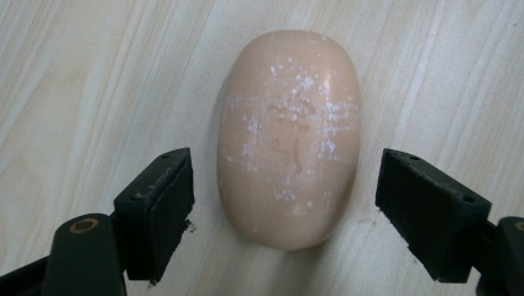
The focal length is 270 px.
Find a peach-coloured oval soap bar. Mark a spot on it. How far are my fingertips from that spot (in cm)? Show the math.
Where the fingertips would meet: at (284, 165), depth ≈ 11.4 cm
Peach-coloured oval soap bar: at (289, 131), depth ≈ 10.2 cm
Ahead = object depth − fingertip depth = 10.2 − 11.4 = -1.2 cm
Right of the fingertips ≈ 0.1 cm
Down from the fingertips ≈ -1.4 cm
Distance = √(ahead² + right² + down²) = √((-1.2)² + 0.1² + (-1.4)²) = 1.8 cm
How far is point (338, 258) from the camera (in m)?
0.126
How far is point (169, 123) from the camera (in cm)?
13.3
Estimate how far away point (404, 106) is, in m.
0.127
